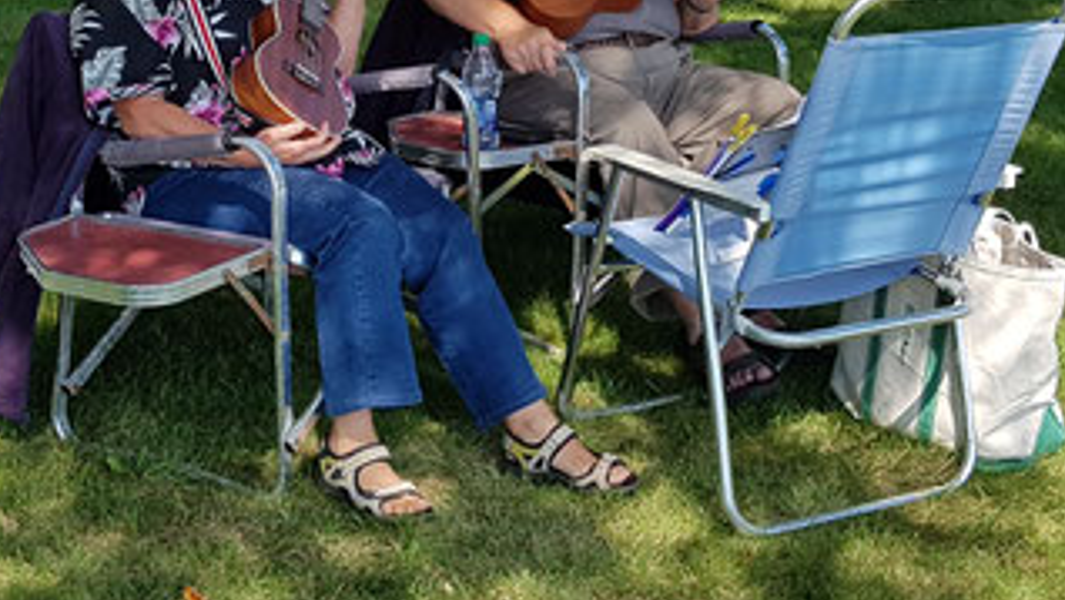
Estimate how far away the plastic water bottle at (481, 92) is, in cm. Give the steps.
Edges: (476, 34), (491, 149)
Real size ≈ 27.2 cm
Apparent size = √((491 − 476)² + (149 − 34)²) = 116 px
Focal length ≈ 1860 px
Distance = focal length × real size ÷ apparent size = 1860 × 27.2 ÷ 116 = 436.1 cm
